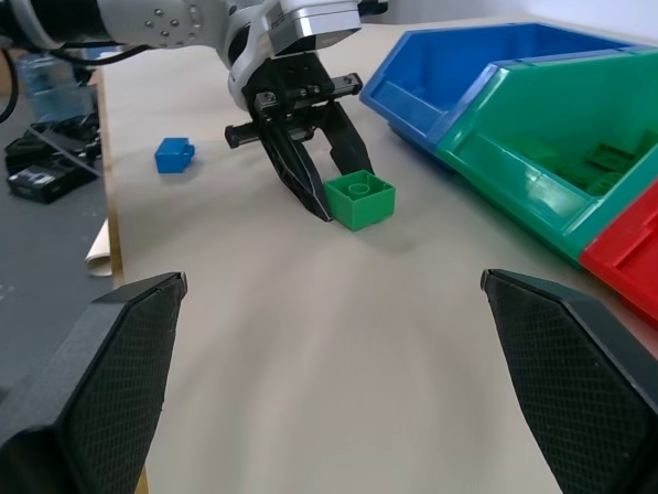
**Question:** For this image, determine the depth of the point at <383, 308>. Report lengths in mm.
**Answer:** 212 mm

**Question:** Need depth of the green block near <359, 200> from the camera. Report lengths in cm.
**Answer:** 25.3 cm

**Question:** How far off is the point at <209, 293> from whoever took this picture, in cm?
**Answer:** 22.3 cm

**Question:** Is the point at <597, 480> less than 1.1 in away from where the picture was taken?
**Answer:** no

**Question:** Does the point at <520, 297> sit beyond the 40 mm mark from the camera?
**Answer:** yes

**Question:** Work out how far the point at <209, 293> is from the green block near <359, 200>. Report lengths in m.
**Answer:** 0.099 m

